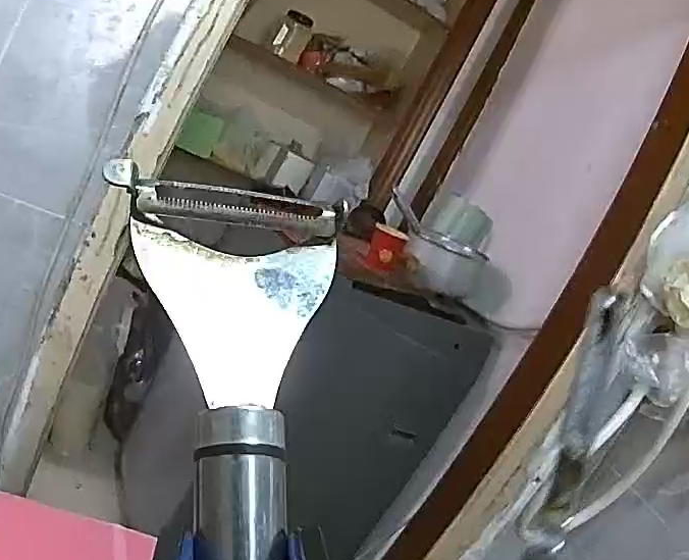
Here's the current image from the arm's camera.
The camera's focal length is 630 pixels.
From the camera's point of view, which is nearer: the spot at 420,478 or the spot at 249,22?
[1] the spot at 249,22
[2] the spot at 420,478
2

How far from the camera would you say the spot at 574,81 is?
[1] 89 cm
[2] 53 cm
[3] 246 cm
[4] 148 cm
4

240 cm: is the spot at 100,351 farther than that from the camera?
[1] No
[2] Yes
1

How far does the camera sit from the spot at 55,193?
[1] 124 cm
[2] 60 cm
2

